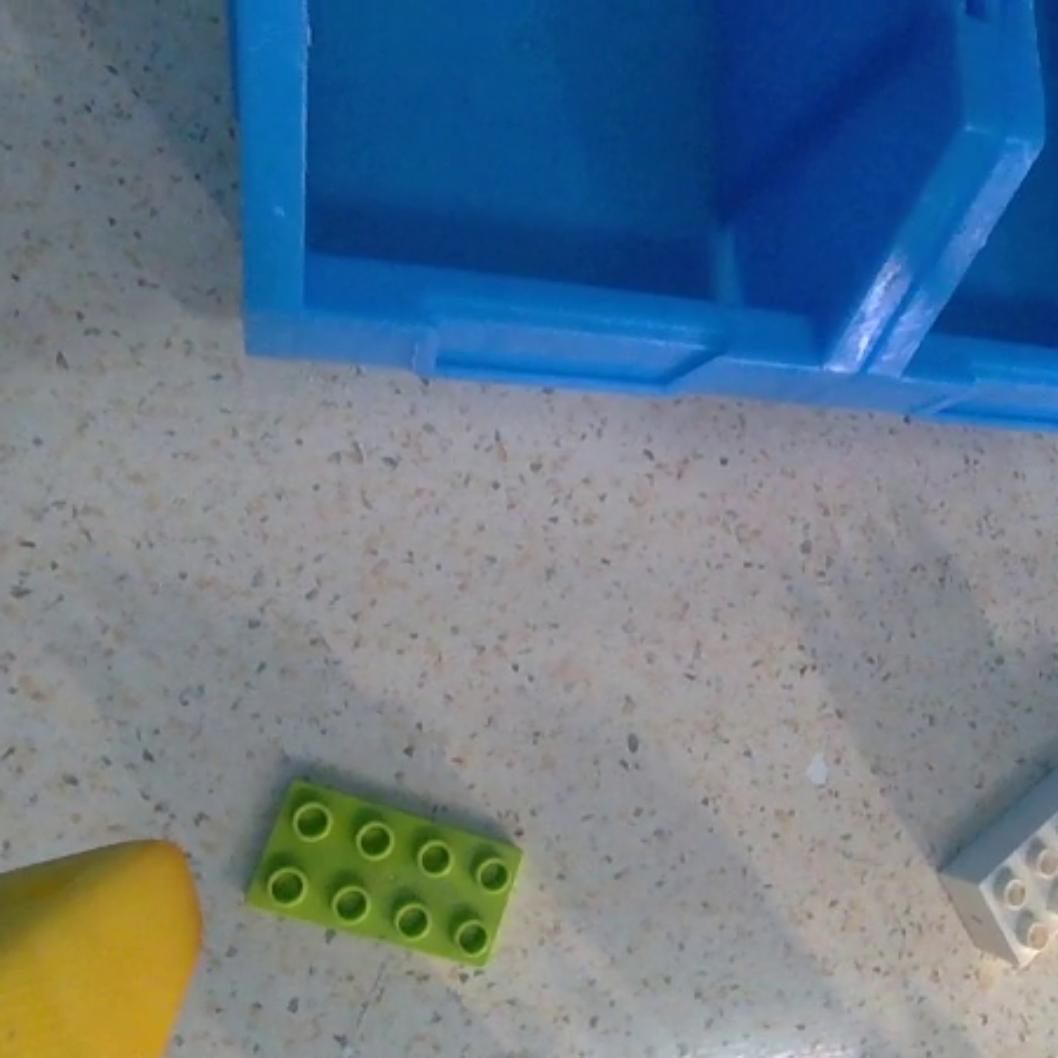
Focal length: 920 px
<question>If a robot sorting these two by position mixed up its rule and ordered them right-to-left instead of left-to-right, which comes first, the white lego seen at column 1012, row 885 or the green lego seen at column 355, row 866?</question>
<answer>The white lego.</answer>
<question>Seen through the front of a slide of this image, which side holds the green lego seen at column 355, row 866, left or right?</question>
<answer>Left.</answer>
